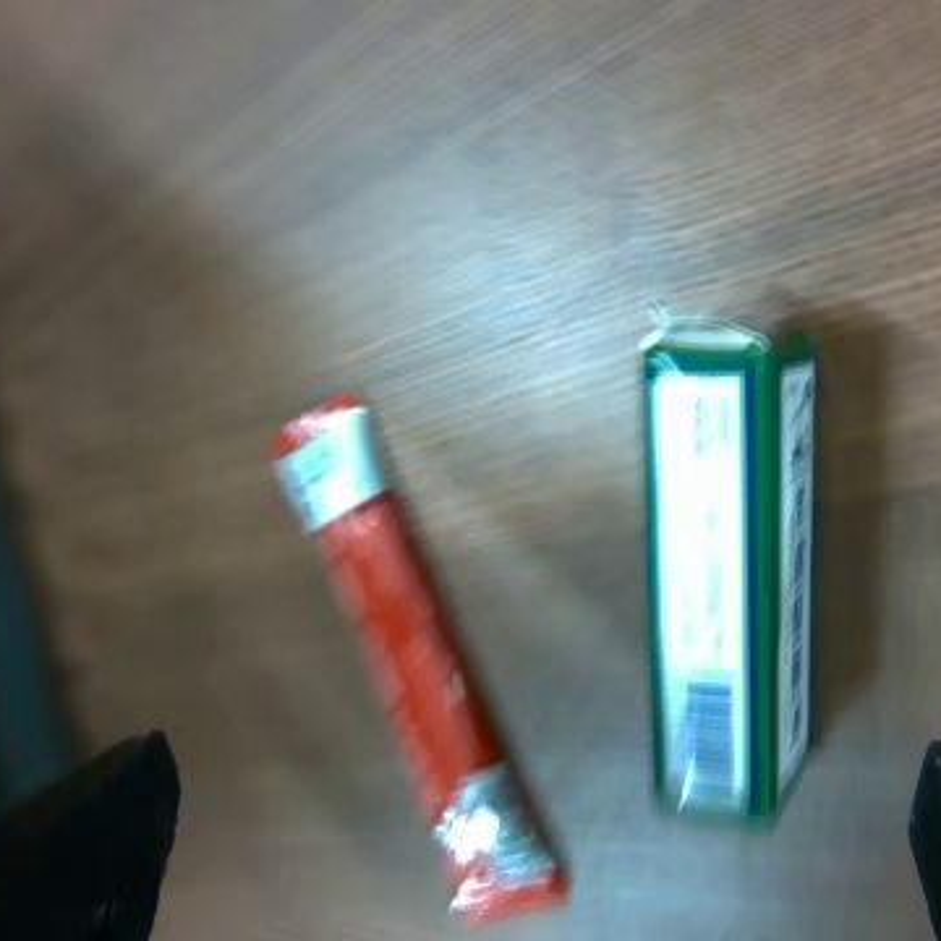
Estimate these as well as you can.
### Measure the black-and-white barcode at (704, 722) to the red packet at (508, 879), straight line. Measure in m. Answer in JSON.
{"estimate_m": 0.108}

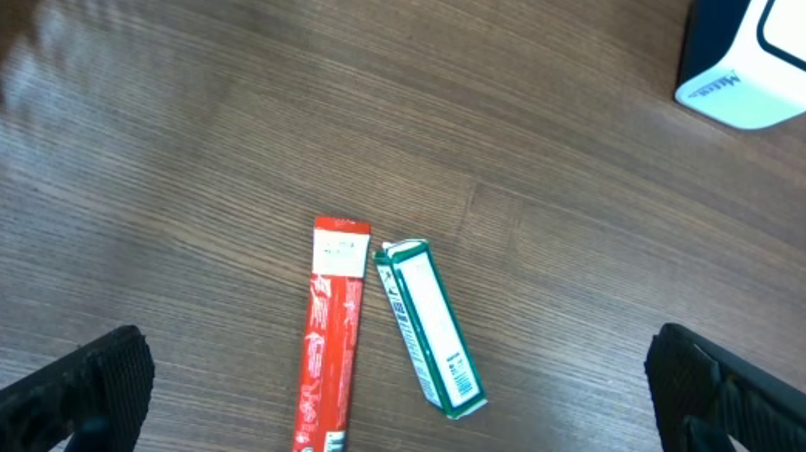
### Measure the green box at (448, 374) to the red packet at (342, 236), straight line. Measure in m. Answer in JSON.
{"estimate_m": 0.095}

